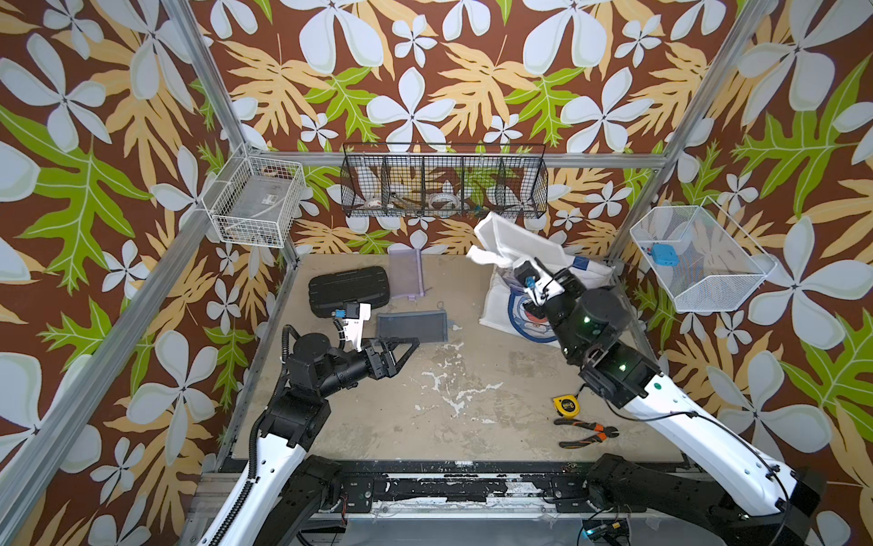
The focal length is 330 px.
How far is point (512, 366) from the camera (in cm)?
96.9
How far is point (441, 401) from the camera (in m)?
0.899
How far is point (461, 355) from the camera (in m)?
0.983
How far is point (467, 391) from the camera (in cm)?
91.6
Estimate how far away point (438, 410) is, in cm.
88.3
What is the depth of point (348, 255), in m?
1.261
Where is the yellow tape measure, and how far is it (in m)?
(566, 406), 0.865 m
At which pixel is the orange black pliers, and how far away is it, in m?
(601, 432), 0.840 m
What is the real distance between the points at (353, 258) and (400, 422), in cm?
64.0
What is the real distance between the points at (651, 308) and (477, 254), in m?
0.791
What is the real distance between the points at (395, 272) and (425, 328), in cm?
25.8
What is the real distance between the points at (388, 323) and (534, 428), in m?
0.516
